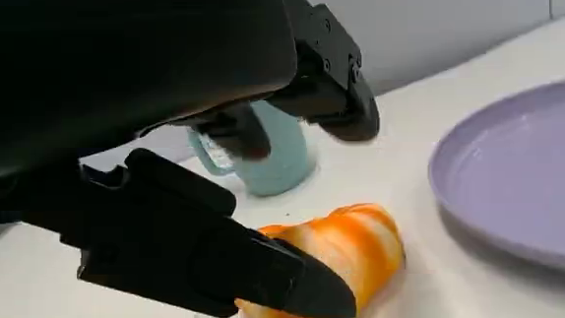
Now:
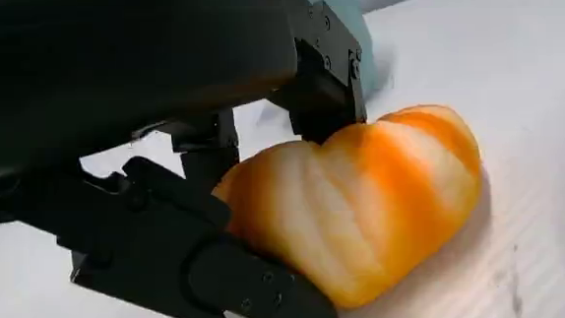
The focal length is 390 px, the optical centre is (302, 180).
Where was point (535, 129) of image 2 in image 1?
[397, 178]
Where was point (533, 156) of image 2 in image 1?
[397, 190]
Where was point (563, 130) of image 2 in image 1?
[409, 177]
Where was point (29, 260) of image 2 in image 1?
out of view
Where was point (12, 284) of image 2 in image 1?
out of view
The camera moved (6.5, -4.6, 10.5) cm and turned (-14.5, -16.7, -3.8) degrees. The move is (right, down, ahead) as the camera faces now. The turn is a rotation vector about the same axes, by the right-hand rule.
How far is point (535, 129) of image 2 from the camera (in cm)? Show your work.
Same point in image 1: (397, 178)
Lens distortion: small
With the camera's turn undone = (397, 178) rotated by (14.5, 16.7, 3.8) degrees = (541, 81)
Disparity in y = 81 - 129 = -48 px
Pixels from centre = 81 - 180 = -99 px
Depth = (focal length × move down - pixels from centre × move ahead) / disparity = (390 × (-4.6) - (-99) × 10.5) / (-48) = (-1794 - (-1039.5)) / (-48) = -754.5 / (-48) = 15.7 cm
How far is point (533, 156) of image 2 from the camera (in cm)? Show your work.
Same point in image 1: (397, 190)
Lens distortion: small
With the camera's turn undone = (397, 190) rotated by (14.5, 16.7, 3.8) degrees = (538, 95)
Disparity in y = 95 - 156 = -61 px
Pixels from centre = 95 - 180 = -85 px
Depth = (focal length × move down - pixels from centre × move ahead) / disparity = (390 × (-4.6) - (-85) × 10.5) / (-61) = (-1794 - (-892.5)) / (-61) = -901.5 / (-61) = 14.8 cm
